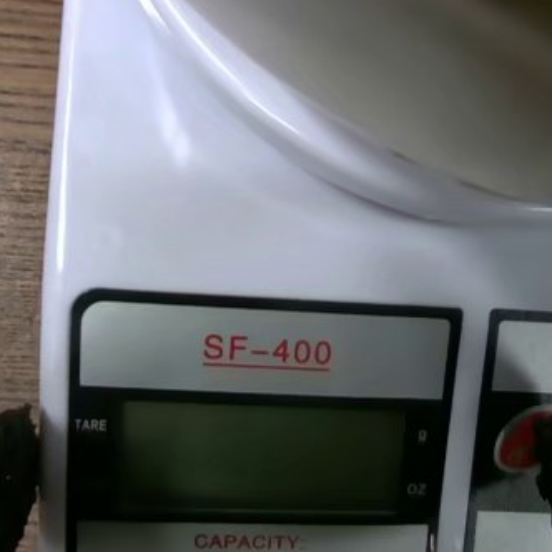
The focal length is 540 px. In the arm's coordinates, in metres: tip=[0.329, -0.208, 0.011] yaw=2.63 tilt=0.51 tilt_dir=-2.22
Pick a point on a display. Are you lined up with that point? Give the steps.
Display: pixel (243, 461)
Where the gripper would land: (296, 443)
Gap right in the image ≈ -0.010 m
Gap up in the image ≈ -0.003 m
Image right, in the arm's axes = (cos(yaw), sin(yaw)) = (cos(2.63), sin(2.63)) = (-0.872, 0.490)
Image up, in the arm's axes = (-sin(yaw), cos(yaw)) = (-0.490, -0.872)
Move = gap right × image right + gap up × image up = -0.010 × (-0.872, 0.490) + (-0.003) × (-0.490, -0.872) = (0.010, -0.002) m
New position = tip + move = (0.329, -0.208) + (0.010, -0.002) = (0.339, -0.210) m
Distance to move = √(0.010² + (-0.002)²) = 0.010 m
Lined up (within 0.02 m)? 0.010 < 0.02, so yes
